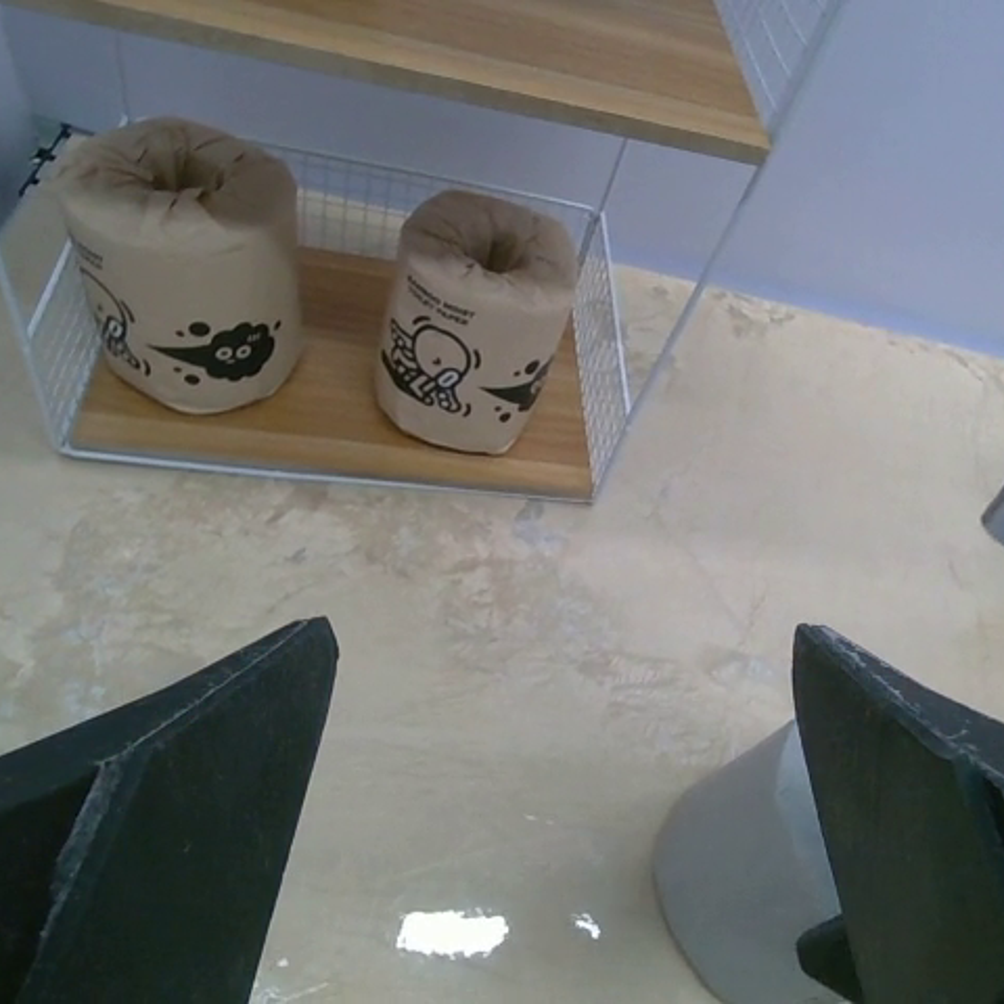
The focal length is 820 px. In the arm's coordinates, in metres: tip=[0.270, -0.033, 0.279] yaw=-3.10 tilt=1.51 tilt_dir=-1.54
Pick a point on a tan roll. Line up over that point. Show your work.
Tan roll: pixel (180, 210)
Spot straight below the gripper: (408, 930)
Gap right in the image ~ -0.156 m
Gap up in the image ~ 0.264 m
Image right, in the arm's axes = (cos(yaw), sin(yaw)) = (cos(-3.10), sin(-3.10)) = (-0.999, -0.042)
Image up, in the arm's axes = (-sin(yaw), cos(yaw)) = (0.042, -0.999)
Move = gap right * image right + gap up * image up = -0.156 * (-0.999, -0.042) + 0.264 * (0.042, -0.999) = (0.167, -0.257) m
New position = tip + move = (0.270, -0.033) + (0.167, -0.257) = (0.437, -0.290) m
Length of the move = sqrt(0.167**2 + (-0.257)**2) = 0.306 m
Lined up to begin with (within 0.02 m)? 0.306 >= 0.02, so no
